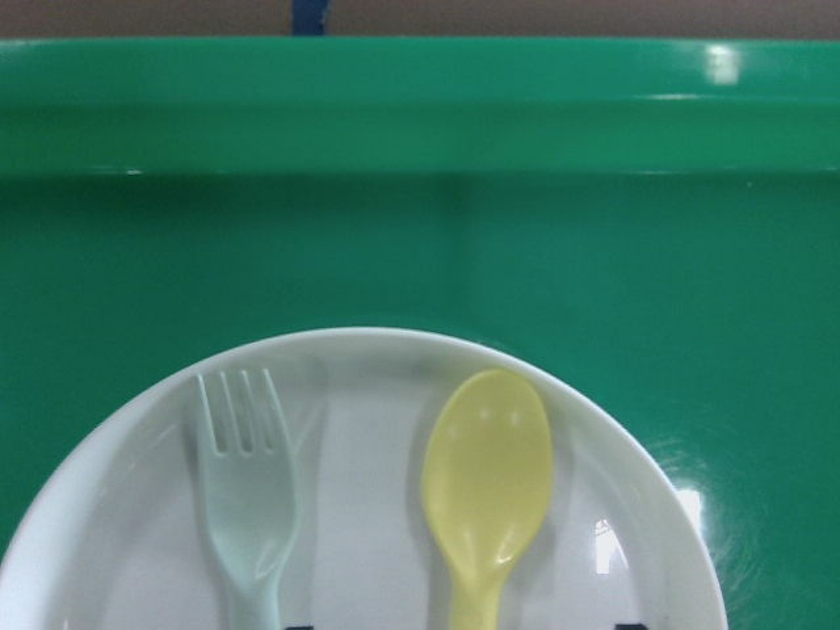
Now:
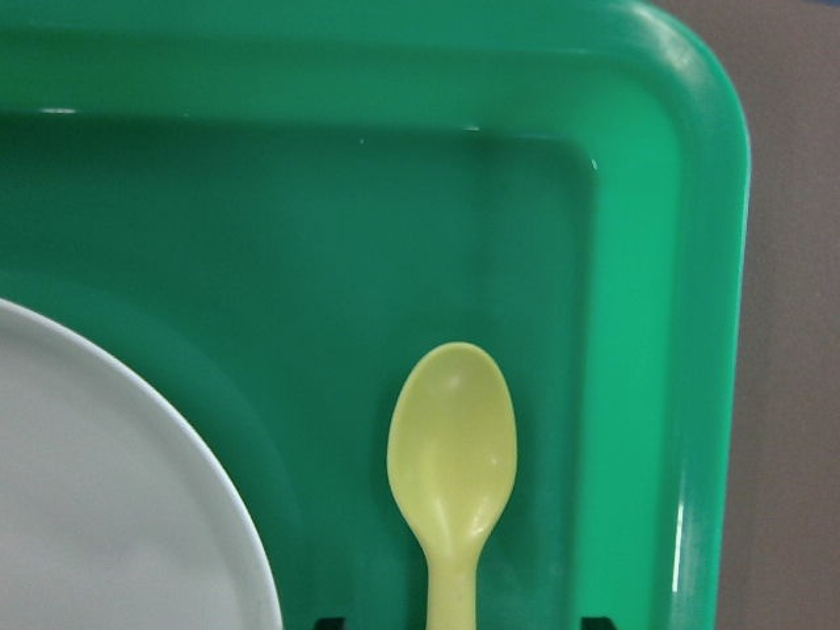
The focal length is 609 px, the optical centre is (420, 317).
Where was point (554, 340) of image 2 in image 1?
out of view
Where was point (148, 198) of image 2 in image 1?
[551, 244]
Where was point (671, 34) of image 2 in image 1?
out of view
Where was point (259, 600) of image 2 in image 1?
[684, 613]
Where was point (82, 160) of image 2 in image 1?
[492, 212]
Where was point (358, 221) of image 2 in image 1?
[741, 255]
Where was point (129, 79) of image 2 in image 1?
[568, 137]
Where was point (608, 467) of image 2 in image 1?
out of view
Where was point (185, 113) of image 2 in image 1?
[590, 164]
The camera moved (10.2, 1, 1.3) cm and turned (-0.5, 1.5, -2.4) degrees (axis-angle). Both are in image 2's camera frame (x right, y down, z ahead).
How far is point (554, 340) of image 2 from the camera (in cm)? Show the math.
Same point in image 1: out of view, so can't triangulate
Depth ≈ 16.5 cm
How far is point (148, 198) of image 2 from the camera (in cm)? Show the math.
Same point in image 1: (551, 244)
Lens distortion: small
Without the rotation = (551, 244) rotated by (0.5, -1.5, 2.4) degrees = (538, 244)
Shift in x = 538 - 148 = 390 px
Pixels from centre = 538 - 420 = 118 px
Depth = (focal length · move right - pixels from centre · move ahead) / shift = (609 · 10.2 - 118 · 1.3) / 390 = (6211.8 - 153.4) / 390 = 6058.4 / 390 = 15.5 cm
